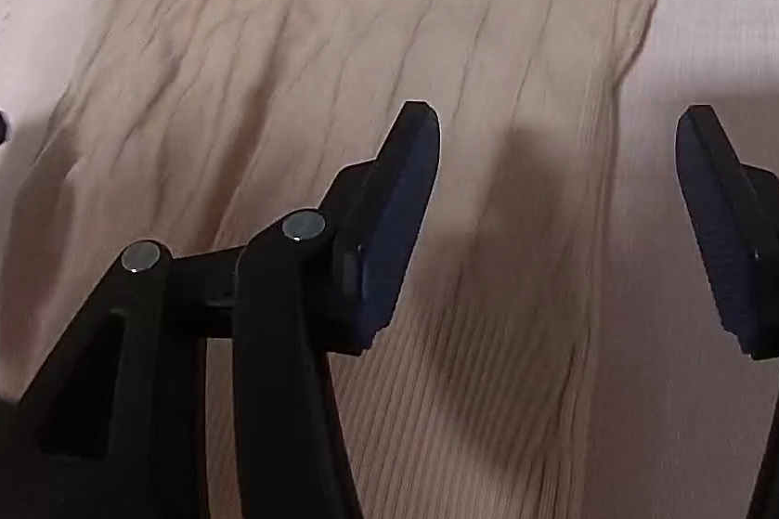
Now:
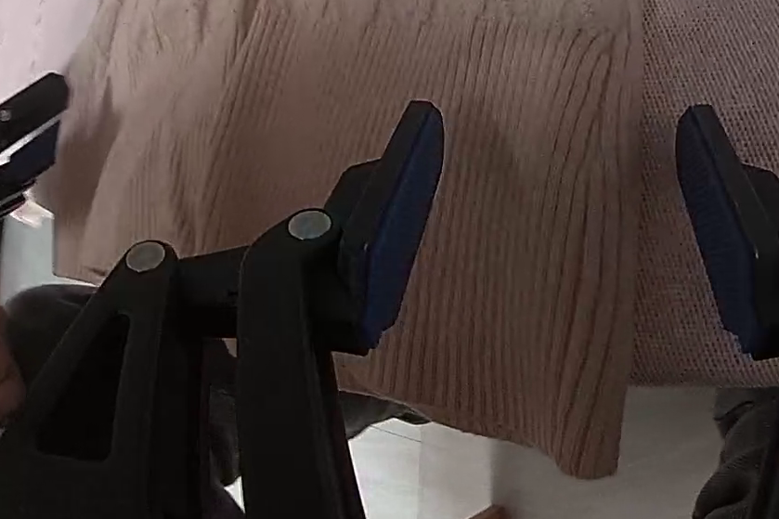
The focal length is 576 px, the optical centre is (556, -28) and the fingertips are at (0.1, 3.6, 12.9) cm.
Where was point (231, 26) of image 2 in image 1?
[193, 226]
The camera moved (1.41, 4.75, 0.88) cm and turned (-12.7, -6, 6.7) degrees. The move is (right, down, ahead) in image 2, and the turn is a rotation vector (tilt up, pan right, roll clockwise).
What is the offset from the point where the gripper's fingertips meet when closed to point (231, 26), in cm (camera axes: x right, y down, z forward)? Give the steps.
Same point in image 1: (193, 226)
Lens distortion: too large to triangulate
Depth ≈ 19.0 cm
Right of the camera ≈ -12.2 cm
Down from the camera ≈ 2.0 cm
Offset = (right, down, depth) - fingertips = (-12.2, 2.0, 19.0) - (0.1, 3.6, 12.9) = (-12.3, -1.6, 6.1) cm
Between the fingers? no
